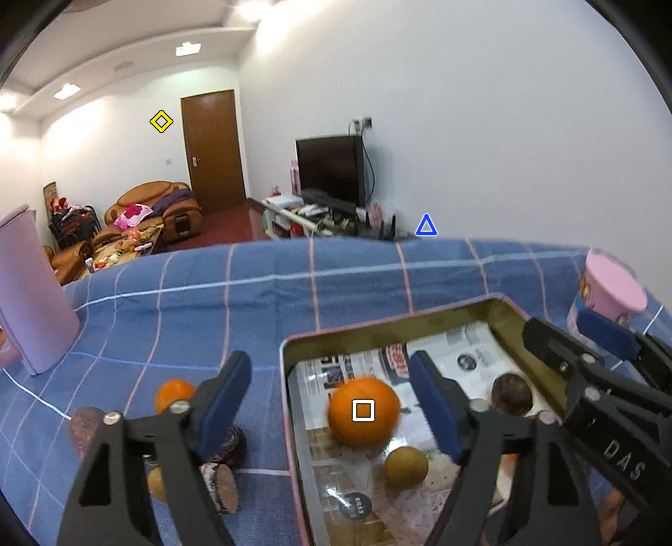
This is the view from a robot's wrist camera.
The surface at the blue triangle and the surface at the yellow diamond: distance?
~399.9 cm

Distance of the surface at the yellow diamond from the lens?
~266.2 cm

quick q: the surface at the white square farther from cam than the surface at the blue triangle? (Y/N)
N

